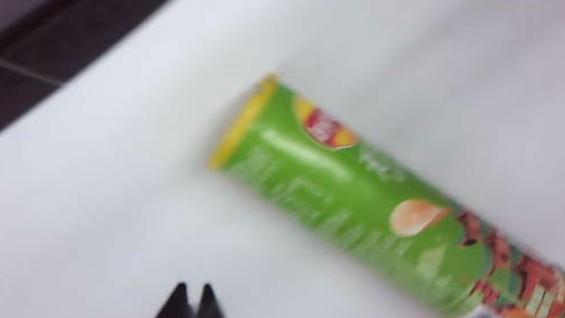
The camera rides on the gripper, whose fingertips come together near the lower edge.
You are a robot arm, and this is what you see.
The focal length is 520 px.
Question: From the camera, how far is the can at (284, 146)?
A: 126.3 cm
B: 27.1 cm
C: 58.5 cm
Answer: B

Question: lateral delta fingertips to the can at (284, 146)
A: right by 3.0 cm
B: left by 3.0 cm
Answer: A

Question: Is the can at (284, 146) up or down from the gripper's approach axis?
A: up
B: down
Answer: B

